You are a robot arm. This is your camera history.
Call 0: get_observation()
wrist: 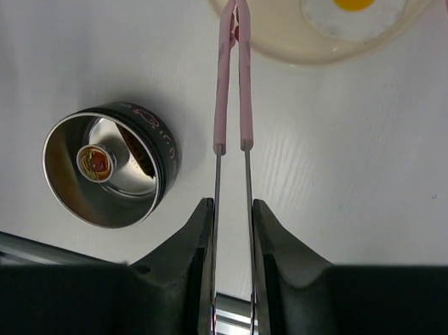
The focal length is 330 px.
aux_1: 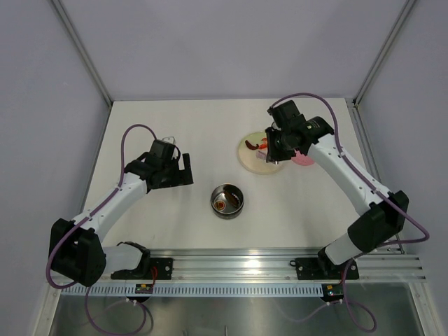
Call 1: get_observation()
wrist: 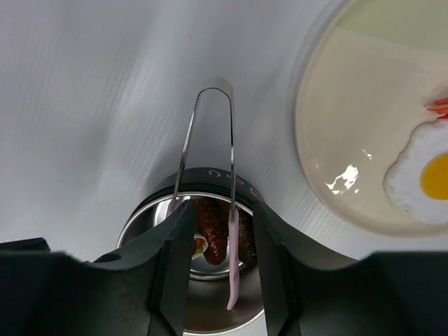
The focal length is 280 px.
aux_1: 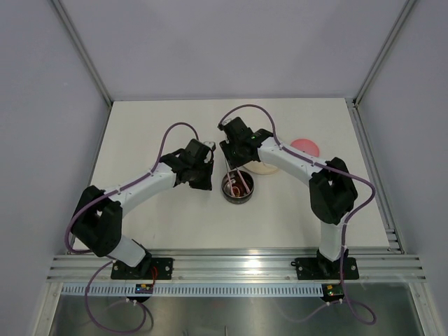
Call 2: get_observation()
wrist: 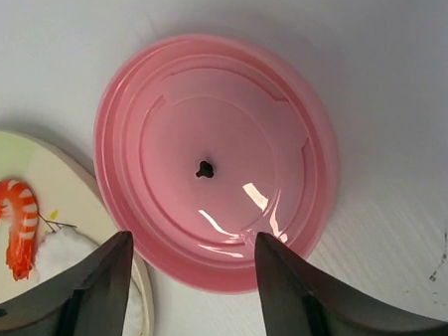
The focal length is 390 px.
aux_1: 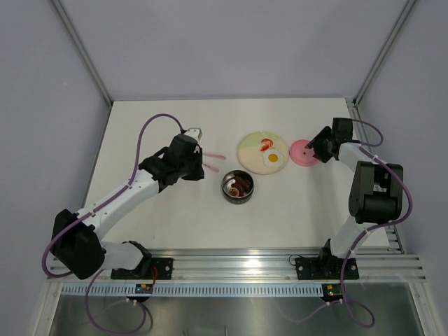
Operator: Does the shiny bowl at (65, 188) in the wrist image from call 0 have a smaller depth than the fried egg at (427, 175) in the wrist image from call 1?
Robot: Nope
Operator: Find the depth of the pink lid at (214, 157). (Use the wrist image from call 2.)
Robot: 19.0 centimeters
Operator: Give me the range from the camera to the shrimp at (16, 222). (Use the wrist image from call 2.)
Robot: 25.1 centimeters
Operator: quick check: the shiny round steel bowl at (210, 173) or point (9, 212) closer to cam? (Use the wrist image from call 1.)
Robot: The shiny round steel bowl at (210, 173)
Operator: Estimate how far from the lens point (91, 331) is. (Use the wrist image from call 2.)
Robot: 9.0 centimeters
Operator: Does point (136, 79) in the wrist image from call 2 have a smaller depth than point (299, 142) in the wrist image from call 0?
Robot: Yep
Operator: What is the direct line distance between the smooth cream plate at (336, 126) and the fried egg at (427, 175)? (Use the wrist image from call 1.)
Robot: 8.3 centimeters
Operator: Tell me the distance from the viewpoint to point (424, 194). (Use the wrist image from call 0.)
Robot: 32.1 centimeters
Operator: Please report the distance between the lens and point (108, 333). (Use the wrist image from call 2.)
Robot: 10.7 centimeters
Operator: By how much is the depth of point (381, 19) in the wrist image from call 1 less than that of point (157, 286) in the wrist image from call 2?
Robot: 4.4 centimeters
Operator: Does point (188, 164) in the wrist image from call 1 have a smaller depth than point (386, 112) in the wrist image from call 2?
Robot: Nope
